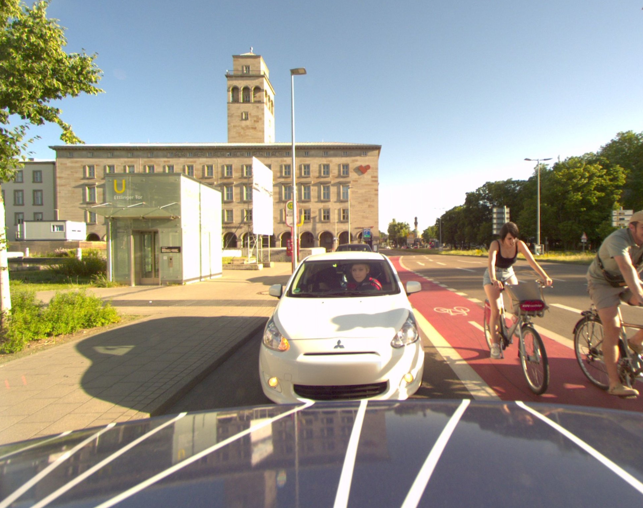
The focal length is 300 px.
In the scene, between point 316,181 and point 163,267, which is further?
point 316,181

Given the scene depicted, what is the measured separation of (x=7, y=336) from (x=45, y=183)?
257ft

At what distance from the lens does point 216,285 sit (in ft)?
42.5

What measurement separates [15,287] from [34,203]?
230ft

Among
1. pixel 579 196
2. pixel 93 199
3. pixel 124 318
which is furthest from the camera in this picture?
pixel 93 199

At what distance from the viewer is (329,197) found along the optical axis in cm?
6471

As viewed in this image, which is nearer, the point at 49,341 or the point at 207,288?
the point at 49,341

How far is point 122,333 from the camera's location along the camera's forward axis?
250 inches

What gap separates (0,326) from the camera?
255 inches

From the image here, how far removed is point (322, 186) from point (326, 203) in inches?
125

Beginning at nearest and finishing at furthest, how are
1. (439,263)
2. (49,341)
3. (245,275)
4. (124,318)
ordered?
(49,341), (124,318), (245,275), (439,263)

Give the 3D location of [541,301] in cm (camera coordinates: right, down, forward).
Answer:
(237, 51, 293)

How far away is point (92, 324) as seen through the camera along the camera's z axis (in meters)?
6.24

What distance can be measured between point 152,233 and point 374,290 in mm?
10968

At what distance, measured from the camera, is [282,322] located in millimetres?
3241

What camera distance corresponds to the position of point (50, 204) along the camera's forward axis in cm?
6674

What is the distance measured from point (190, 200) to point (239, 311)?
6.73 meters

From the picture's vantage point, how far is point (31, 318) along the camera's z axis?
262 inches

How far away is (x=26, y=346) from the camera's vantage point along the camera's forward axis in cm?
526

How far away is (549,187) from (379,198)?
3117 centimetres

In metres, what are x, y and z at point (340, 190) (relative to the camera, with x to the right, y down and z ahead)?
(3.89, -11.80, 55.80)

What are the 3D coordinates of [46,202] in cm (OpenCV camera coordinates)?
(-5216, -999, 6685)

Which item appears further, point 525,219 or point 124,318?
point 525,219
